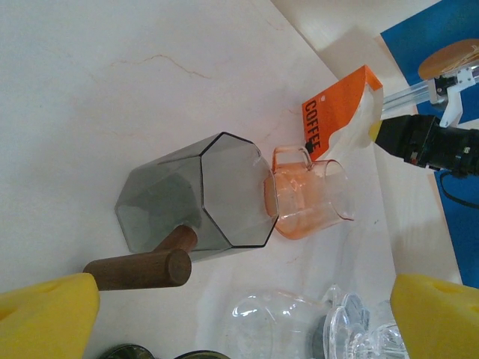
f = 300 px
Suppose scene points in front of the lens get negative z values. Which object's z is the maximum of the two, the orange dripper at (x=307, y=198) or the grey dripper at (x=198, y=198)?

The grey dripper.

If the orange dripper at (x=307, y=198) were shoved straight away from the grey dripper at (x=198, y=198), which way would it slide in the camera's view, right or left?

Right.

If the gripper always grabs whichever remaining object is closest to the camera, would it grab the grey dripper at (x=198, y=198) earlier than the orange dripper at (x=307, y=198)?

Yes.

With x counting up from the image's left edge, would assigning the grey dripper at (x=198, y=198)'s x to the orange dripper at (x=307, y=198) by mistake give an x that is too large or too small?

Too small.

